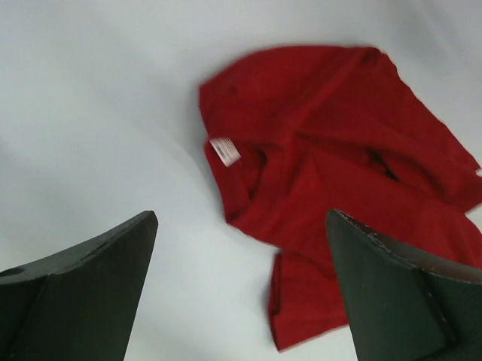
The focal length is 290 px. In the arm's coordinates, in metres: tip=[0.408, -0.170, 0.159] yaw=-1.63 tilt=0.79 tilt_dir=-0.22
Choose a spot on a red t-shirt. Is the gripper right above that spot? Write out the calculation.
Red t-shirt: pixel (324, 123)
Spot straight below the gripper: (221, 188)
Gap right in the image: about 0.095 m
Gap up in the image: about 0.058 m
Image right, in the arm's axes = (cos(yaw), sin(yaw)) = (cos(-1.63), sin(-1.63)) = (-0.059, -0.998)
Image up, in the arm's axes = (-sin(yaw), cos(yaw)) = (0.998, -0.059)
Move = gap right * image right + gap up * image up = 0.095 * (-0.059, -0.998) + 0.058 * (0.998, -0.059) = (0.052, -0.098) m
Target = tip + move = (0.408, -0.170) + (0.052, -0.098) = (0.460, -0.268) m
Distance to move = sqrt(0.052^2 + (-0.098)^2) = 0.111 m
Lined up (within 0.02 m)? 0.111 >= 0.02, so no
